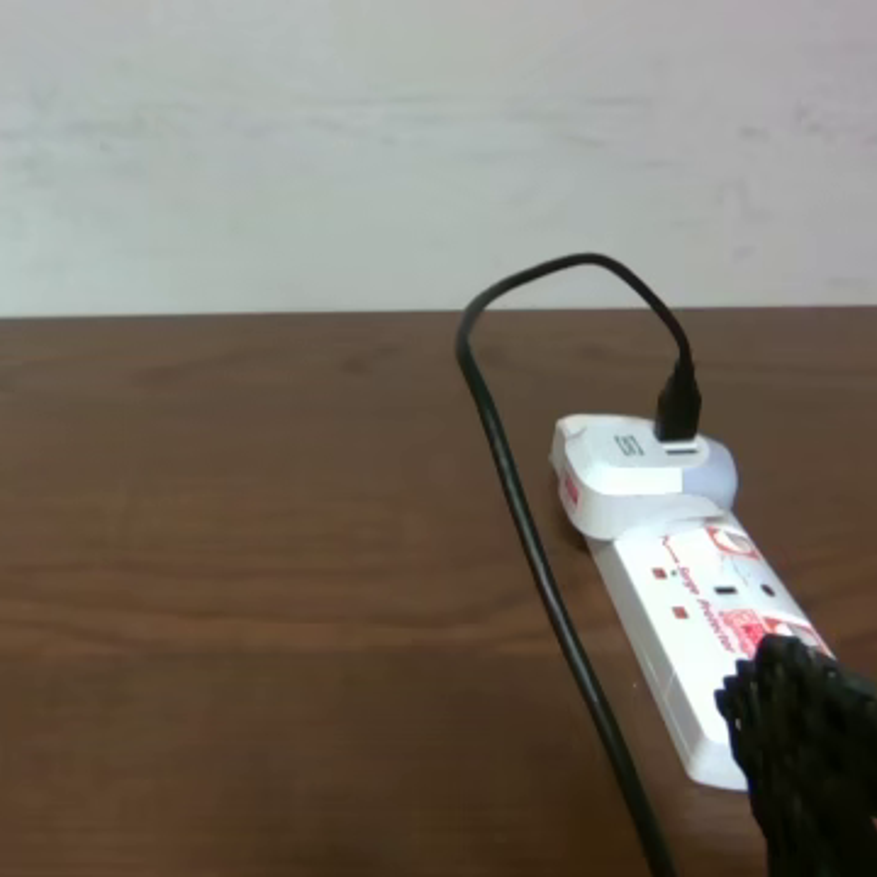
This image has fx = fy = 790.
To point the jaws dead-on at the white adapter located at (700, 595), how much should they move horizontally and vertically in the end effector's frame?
right by 5.7 inches and down by 4.4 inches
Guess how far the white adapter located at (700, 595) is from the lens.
approximately 12.0 inches
